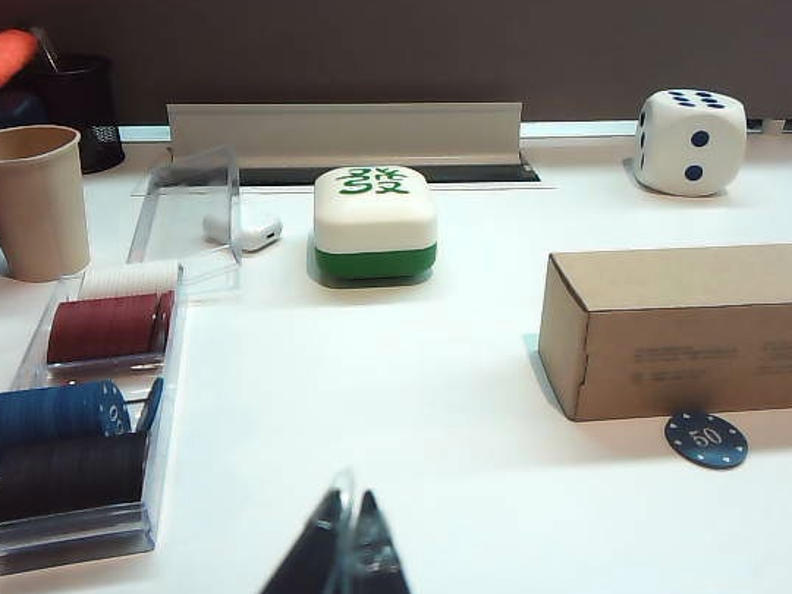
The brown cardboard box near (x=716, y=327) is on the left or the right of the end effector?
Right, as far as I can tell.
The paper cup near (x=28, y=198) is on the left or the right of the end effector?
Left, as far as I can tell.
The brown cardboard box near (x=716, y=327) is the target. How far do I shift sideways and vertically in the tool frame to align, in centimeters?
Shift 15.7 cm right and 11.3 cm down.
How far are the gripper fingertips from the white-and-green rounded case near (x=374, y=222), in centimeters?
It's 35.3 cm.
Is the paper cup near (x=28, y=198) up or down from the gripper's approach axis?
It's down in the gripper's frame.
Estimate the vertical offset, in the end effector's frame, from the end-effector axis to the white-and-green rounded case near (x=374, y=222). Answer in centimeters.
Move 11.8 cm down.
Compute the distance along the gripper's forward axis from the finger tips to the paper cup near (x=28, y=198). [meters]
0.333 m in the pointing direction.
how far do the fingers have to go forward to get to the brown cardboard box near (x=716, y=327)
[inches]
Approximately 8.2 in.
